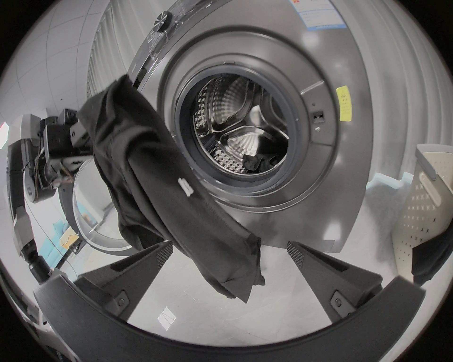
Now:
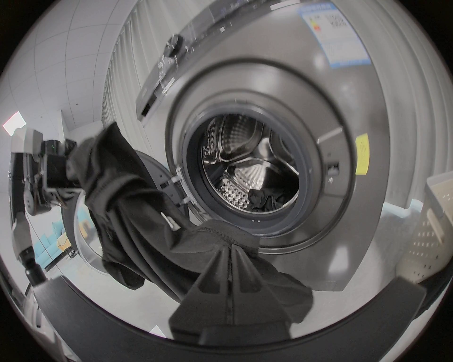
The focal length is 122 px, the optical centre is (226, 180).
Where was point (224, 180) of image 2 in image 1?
[218, 151]
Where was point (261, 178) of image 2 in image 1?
[254, 147]
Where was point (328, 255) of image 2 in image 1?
[322, 209]
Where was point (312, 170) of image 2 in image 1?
[300, 119]
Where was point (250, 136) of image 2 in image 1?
[240, 106]
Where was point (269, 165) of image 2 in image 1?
[262, 132]
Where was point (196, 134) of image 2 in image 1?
[188, 100]
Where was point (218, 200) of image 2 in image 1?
[213, 166]
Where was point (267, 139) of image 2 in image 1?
[257, 107]
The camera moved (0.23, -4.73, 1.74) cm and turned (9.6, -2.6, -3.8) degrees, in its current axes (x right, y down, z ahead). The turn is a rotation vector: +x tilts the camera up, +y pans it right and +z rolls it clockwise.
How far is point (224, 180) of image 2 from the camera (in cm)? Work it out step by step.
Same point in image 1: (218, 151)
Lens distortion: small
Corrected for the turn = (218, 151) rotated by (-9.6, 2.6, 3.8) degrees = (225, 172)
Parallax in y = 172 - 180 = -8 px, too small to triangulate
Estimated depth ≈ 63.7 cm
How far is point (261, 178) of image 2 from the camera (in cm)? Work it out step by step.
Same point in image 1: (254, 147)
Lens distortion: small
Corrected for the turn = (254, 147) rotated by (-9.6, 2.6, 3.8) degrees = (260, 170)
Parallax in y = 170 - 178 = -8 px, too small to triangulate
Estimated depth ≈ 55.1 cm
